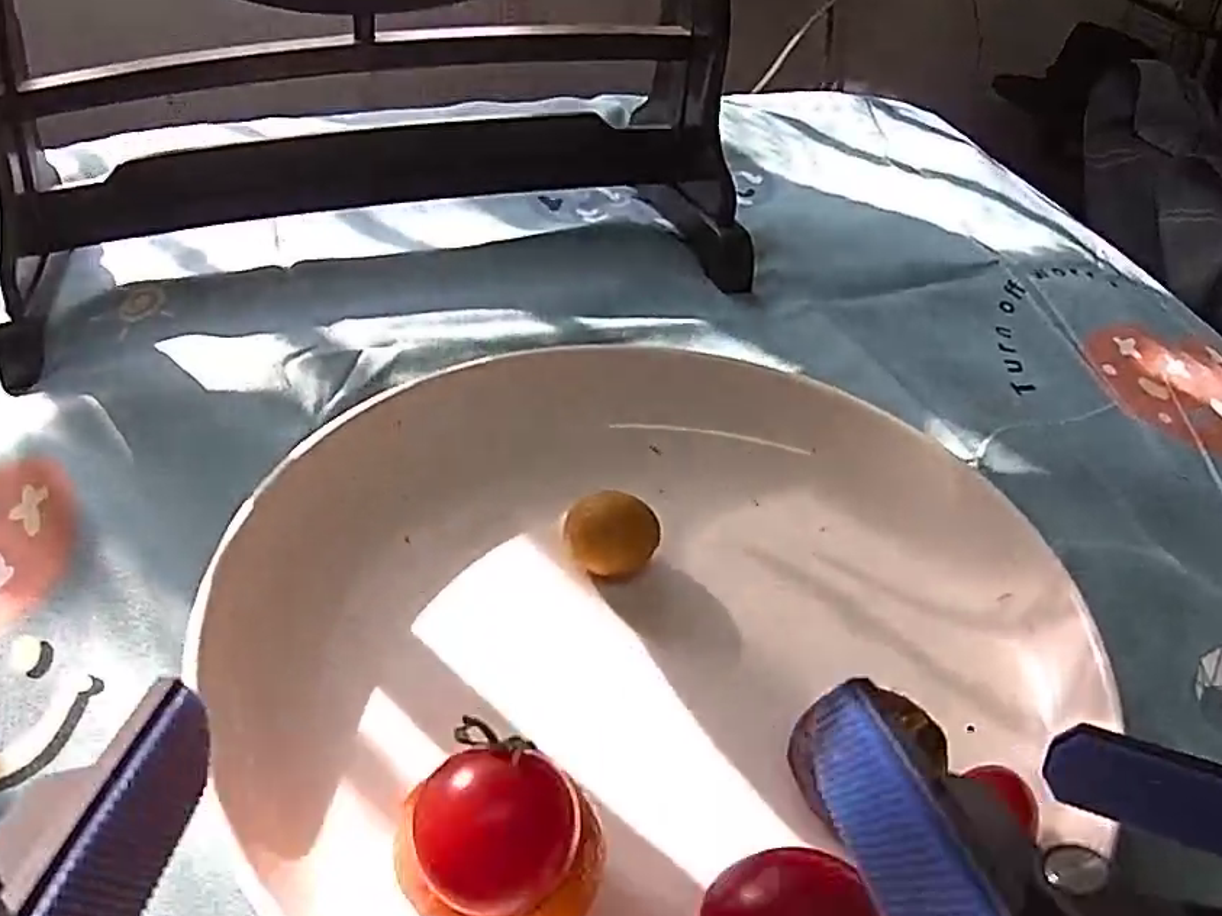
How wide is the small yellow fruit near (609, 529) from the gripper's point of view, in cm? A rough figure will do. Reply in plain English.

Width-wise, the small yellow fruit near (609, 529) comes in at 3 cm.

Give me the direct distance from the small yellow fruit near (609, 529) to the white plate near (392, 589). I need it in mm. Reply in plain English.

Between the small yellow fruit near (609, 529) and the white plate near (392, 589), the distance is 67 mm.

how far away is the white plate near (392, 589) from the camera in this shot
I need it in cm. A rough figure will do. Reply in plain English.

From the viewpoint of this photo, the white plate near (392, 589) is 26 cm away.

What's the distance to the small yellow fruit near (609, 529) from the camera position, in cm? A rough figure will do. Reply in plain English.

The distance between the lens and the small yellow fruit near (609, 529) is 26 cm.

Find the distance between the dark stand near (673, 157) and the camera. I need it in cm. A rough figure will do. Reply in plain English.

Along the camera's viewing axis, the dark stand near (673, 157) is 45 cm out.

